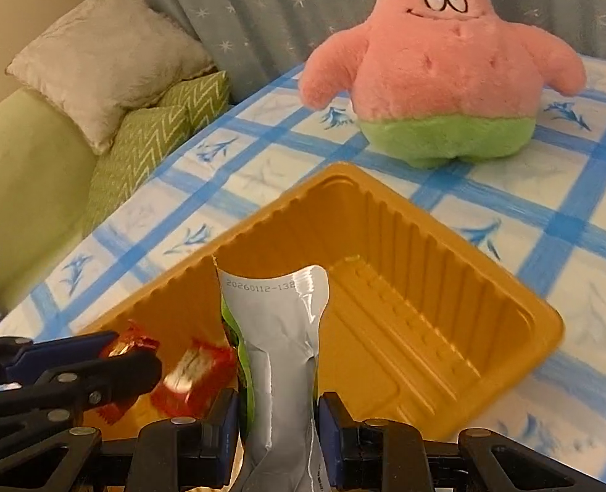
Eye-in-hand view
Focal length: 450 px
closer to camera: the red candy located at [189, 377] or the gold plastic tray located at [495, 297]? the gold plastic tray
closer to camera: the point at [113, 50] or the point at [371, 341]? the point at [371, 341]
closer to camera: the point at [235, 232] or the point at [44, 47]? the point at [235, 232]
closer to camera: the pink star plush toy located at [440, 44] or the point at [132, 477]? the point at [132, 477]
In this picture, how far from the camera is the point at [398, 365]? approximately 11.2 inches
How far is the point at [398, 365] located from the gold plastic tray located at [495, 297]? approximately 3.4 inches
